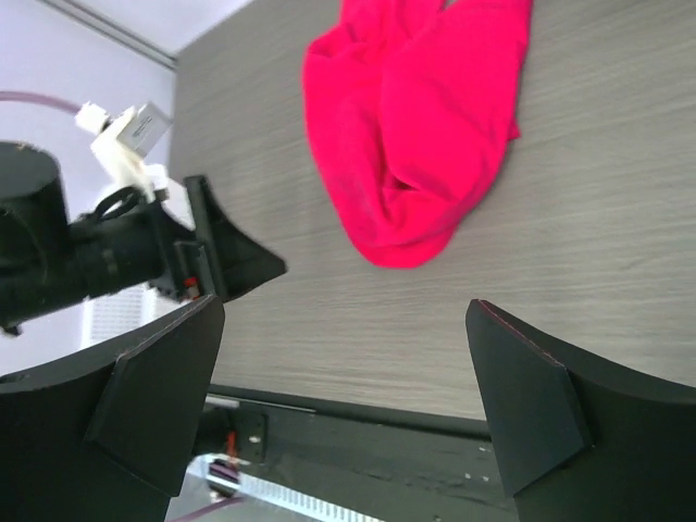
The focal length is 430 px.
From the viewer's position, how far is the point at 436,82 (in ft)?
1.588

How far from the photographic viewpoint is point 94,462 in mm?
77

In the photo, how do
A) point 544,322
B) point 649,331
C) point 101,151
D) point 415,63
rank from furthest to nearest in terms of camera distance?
point 415,63
point 544,322
point 649,331
point 101,151

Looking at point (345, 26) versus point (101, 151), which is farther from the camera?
point (345, 26)

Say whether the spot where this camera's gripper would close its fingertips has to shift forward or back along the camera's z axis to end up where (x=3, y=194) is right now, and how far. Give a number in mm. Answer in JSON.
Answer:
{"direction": "forward", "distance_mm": 77}

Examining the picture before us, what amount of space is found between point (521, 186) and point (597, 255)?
0.101m

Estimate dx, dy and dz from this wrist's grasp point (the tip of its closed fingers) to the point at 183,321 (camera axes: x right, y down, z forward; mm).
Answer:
(-44, -1, -31)

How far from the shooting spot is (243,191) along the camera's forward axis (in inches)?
28.23

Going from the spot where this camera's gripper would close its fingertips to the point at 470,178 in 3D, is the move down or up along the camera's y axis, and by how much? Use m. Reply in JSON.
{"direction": "up", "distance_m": 0.104}

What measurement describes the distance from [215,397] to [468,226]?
48.6 cm

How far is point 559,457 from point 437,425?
1.323ft

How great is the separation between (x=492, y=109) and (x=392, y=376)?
1.056ft

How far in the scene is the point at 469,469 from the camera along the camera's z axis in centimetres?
43.0

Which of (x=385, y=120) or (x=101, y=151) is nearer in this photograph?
(x=101, y=151)

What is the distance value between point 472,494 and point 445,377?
11.5cm

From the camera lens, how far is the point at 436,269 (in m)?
0.485

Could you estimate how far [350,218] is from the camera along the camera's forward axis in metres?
0.546

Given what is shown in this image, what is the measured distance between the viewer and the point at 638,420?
0.062 meters

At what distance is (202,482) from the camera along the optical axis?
68.6 cm

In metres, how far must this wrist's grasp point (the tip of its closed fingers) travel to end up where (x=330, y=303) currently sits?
0.424

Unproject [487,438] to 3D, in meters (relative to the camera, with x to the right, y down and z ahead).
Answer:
(0.139, 0.180, 0.426)

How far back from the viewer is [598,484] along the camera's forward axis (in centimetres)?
7.2

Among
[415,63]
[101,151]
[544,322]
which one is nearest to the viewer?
[101,151]

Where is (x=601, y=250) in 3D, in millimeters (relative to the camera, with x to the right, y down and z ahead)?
(231, -9, 388)

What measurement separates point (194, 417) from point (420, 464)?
15.73 inches

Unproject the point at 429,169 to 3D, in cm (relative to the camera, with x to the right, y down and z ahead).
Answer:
(8.5, -9.8, 45.6)
